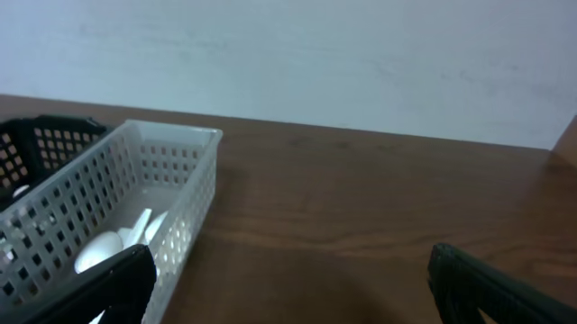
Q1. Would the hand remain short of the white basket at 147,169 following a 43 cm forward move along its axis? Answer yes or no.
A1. no

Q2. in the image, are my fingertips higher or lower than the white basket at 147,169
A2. lower

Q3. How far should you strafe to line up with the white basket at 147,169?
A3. left by 18.1 cm

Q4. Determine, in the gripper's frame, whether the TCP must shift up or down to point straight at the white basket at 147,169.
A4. down

